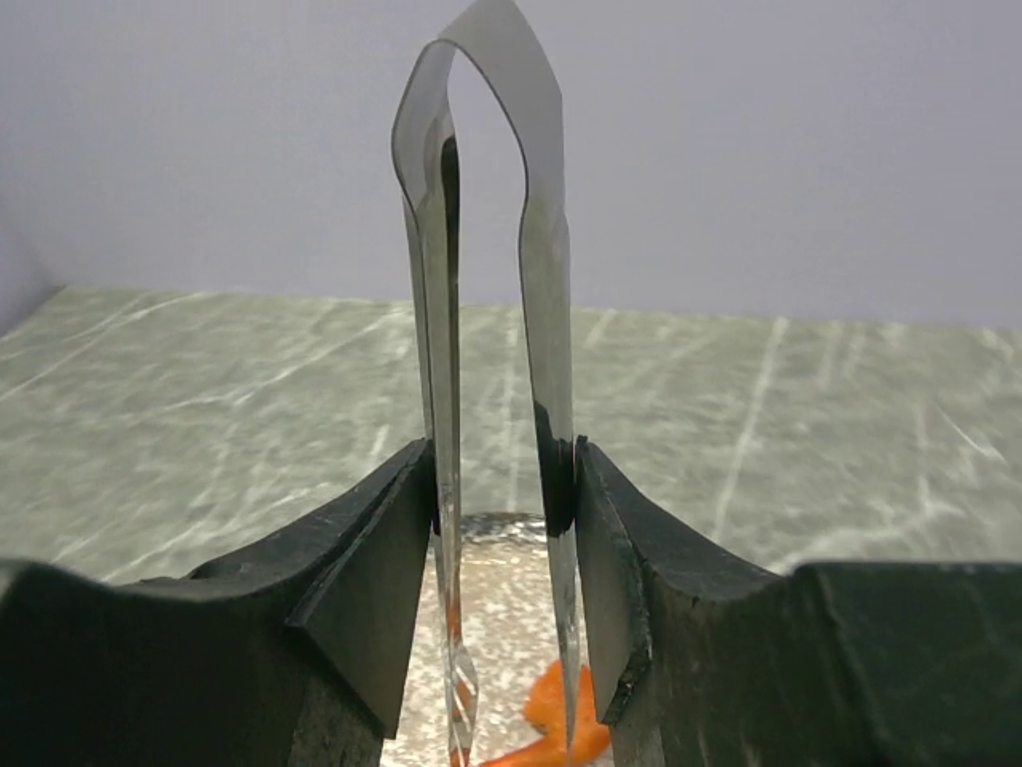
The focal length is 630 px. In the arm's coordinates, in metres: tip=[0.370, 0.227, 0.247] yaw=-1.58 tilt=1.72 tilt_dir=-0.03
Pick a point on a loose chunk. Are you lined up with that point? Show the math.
Loose chunk: pixel (551, 727)
Going straight down, the gripper lands: below the image
Gap right in the image ≈ -0.007 m
Gap up in the image ≈ 0.016 m
Image right, in the arm's axes = (cos(yaw), sin(yaw)) = (cos(-1.58), sin(-1.58)) = (-0.009, -1.000)
Image up, in the arm's axes = (-sin(yaw), cos(yaw)) = (1.000, -0.009)
Move = gap right * image right + gap up * image up = -0.007 * (-0.009, -1.000) + 0.016 * (1.000, -0.009) = (0.016, 0.007) m
Target = tip + move = (0.370, 0.227) + (0.016, 0.007) = (0.386, 0.234) m
Length of the move = sqrt(0.016^2 + 0.007^2) = 0.017 m
Lined up (within 0.02 m)? 0.017 < 0.02, so yes
